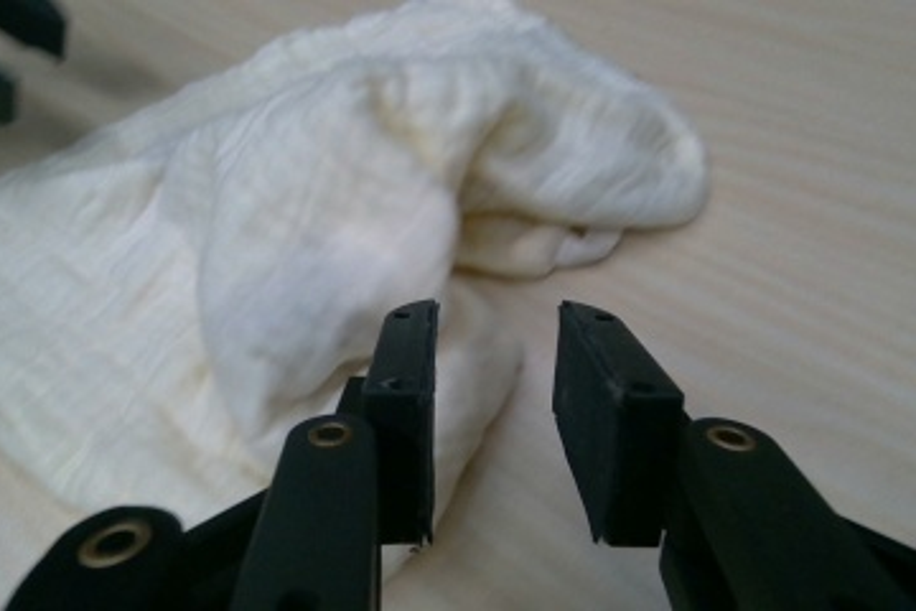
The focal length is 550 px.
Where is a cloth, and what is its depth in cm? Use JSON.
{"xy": [413, 192], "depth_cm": 14.9}
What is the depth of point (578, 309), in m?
0.098
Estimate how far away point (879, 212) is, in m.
0.168
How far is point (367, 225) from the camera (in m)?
0.148
